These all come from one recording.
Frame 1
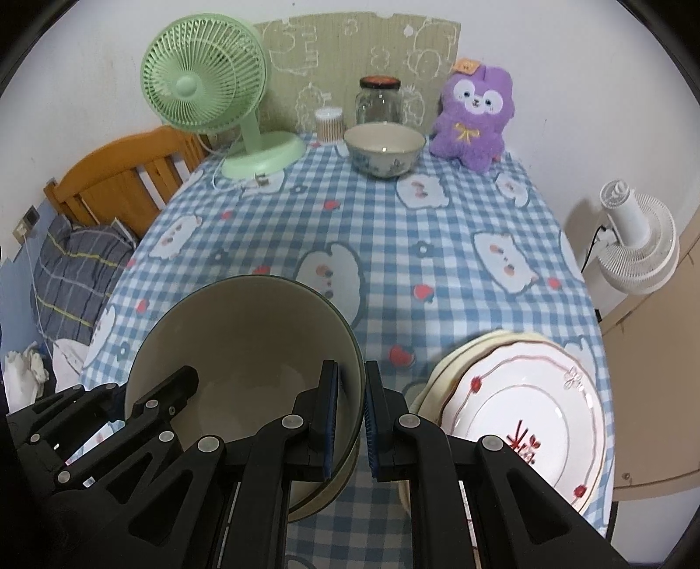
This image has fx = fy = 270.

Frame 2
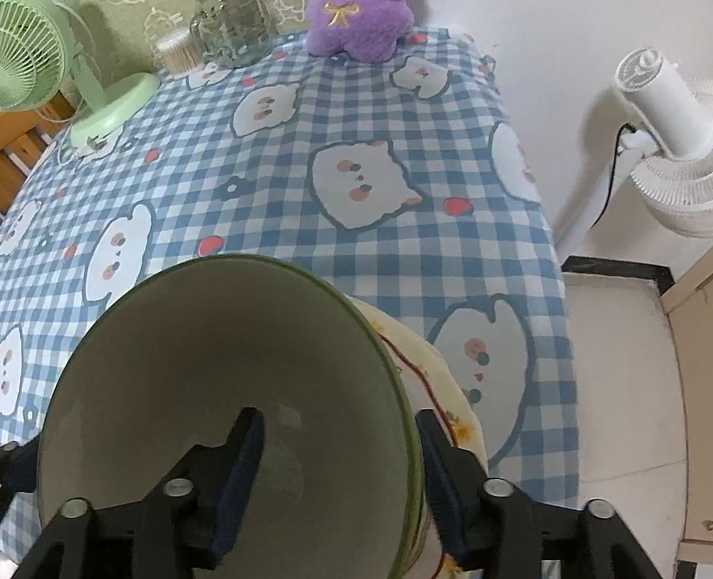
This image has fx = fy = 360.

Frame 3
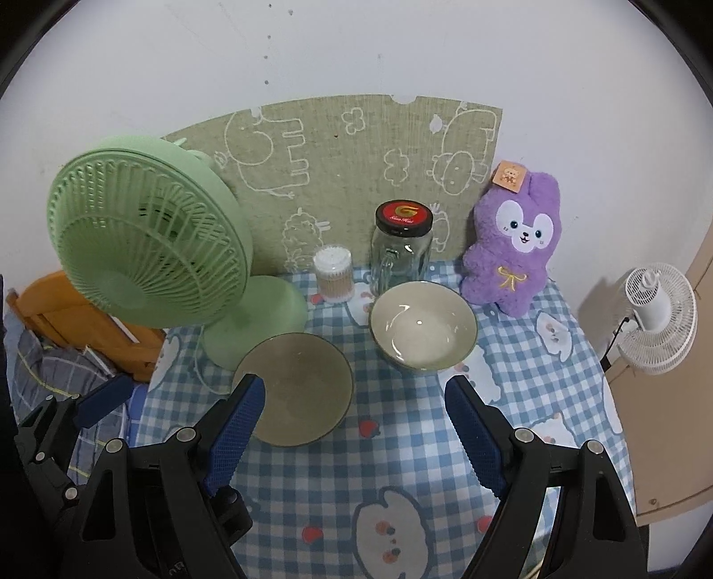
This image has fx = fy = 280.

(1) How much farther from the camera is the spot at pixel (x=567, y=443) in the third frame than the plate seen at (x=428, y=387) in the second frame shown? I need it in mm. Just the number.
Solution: 86
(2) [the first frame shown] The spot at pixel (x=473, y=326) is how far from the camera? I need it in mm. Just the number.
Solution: 253
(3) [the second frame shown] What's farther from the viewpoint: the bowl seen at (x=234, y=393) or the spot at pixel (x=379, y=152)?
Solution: spot at pixel (x=379, y=152)
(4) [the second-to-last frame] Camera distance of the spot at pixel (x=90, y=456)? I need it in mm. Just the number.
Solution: 92
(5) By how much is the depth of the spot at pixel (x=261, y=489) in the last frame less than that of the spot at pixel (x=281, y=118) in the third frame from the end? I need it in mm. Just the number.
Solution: 233
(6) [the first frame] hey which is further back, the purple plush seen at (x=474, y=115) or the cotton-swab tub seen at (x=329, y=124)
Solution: cotton-swab tub
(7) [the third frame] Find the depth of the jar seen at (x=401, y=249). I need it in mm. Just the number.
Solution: 320
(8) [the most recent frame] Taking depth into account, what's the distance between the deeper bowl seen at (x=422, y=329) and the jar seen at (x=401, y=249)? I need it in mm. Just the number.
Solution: 105
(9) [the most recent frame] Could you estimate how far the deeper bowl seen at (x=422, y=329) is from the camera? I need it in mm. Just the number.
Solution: 339
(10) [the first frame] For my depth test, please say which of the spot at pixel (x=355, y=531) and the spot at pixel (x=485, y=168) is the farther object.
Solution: spot at pixel (x=485, y=168)
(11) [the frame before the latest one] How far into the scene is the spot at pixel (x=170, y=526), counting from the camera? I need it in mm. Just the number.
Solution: 54
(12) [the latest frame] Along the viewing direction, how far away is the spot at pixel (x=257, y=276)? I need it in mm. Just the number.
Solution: 462
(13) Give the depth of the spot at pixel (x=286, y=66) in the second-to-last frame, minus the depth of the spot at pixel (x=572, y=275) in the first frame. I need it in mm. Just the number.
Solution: 117
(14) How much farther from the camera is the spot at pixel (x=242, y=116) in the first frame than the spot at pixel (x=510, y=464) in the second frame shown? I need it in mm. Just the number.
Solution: 137
